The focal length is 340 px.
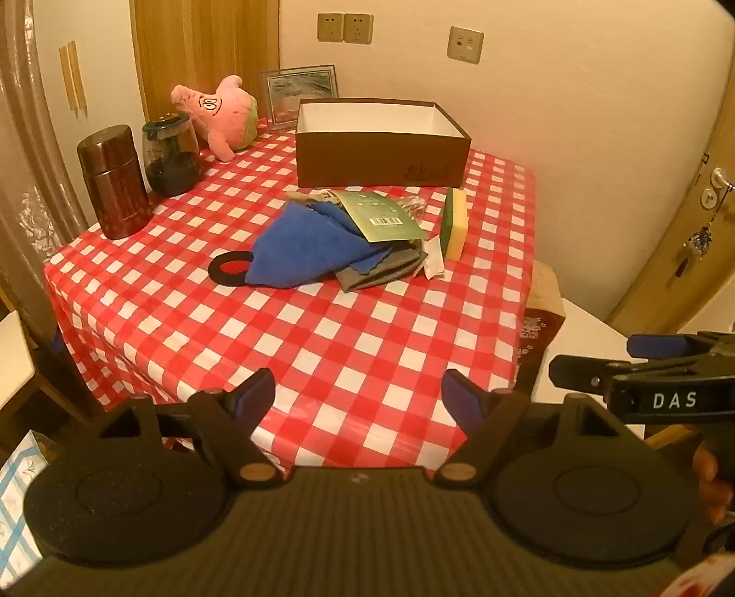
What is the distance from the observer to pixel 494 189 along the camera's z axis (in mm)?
696

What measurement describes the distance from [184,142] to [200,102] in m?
0.140

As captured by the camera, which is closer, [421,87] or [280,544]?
[280,544]

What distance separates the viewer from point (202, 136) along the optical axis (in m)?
0.708

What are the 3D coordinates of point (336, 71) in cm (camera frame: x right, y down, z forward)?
(-6.6, -64.4, 85.3)

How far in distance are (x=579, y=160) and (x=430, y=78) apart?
45.3cm

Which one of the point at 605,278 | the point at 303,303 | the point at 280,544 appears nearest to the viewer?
the point at 280,544

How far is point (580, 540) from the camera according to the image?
3.4 centimetres

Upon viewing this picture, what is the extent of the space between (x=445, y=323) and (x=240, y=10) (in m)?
0.914

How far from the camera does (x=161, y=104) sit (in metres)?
0.588

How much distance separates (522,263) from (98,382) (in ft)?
3.020

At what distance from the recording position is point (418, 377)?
0.376 meters

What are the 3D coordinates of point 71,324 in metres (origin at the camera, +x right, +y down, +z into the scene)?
(-0.579, 0.068, 0.509)

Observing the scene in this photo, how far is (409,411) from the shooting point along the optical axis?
1.135 feet

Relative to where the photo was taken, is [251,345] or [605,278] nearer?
[251,345]

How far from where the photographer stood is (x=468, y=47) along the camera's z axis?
0.662 m

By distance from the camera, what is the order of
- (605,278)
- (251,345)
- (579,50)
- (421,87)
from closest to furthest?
(251,345) → (579,50) → (421,87) → (605,278)

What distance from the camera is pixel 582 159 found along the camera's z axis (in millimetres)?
713

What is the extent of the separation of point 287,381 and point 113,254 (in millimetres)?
416

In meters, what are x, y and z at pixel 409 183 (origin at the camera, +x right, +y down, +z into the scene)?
(0.102, -0.220, 0.668)

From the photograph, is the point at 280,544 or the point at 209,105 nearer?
the point at 280,544

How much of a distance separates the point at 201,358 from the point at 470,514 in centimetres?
39.0

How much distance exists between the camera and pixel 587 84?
57.9 cm
